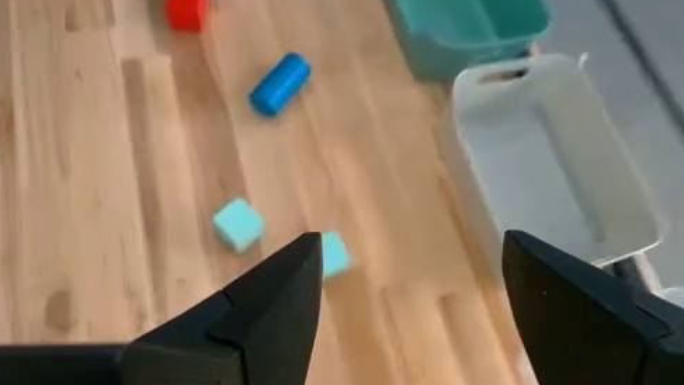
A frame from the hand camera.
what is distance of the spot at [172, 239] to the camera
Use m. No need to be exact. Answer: 0.39 meters, roughly.
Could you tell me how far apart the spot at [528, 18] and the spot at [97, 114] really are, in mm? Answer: Approximately 432 millimeters.
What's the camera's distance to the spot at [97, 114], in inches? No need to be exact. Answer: The depth is 16 inches.
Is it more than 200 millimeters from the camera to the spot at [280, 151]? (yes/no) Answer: Yes
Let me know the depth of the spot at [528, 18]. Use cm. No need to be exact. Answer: It's about 46 centimeters away.
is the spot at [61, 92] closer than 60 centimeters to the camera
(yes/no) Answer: Yes
